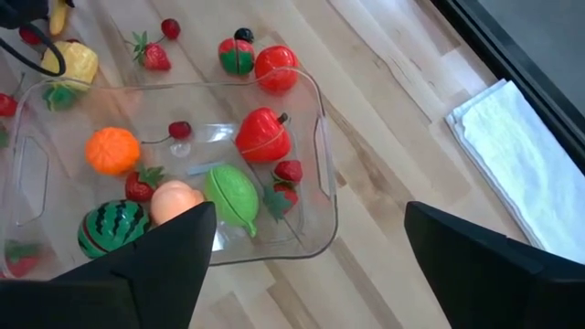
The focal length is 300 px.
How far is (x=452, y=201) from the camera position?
1.196 ft

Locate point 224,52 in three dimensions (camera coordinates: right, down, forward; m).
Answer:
(-0.077, -0.130, 0.345)

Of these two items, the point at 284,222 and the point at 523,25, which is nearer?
the point at 284,222

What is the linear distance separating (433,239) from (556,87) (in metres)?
1.902

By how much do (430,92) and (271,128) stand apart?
9.27 inches

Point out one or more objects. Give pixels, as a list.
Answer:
- clear tupperware (321, 164)

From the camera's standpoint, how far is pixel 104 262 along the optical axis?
61mm

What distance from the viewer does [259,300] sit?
317 millimetres

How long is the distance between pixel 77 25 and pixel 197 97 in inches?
7.31

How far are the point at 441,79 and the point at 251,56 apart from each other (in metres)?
0.258

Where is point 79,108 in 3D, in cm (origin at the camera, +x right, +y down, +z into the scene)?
(-25.2, -6.6, 35.1)

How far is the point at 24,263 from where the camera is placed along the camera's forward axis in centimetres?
29.3

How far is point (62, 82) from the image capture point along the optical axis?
32.7 cm

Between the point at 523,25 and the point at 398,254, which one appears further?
the point at 523,25

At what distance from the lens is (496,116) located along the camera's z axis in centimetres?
38.9

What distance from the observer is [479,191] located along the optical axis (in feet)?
1.216

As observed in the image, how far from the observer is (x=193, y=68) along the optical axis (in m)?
0.377
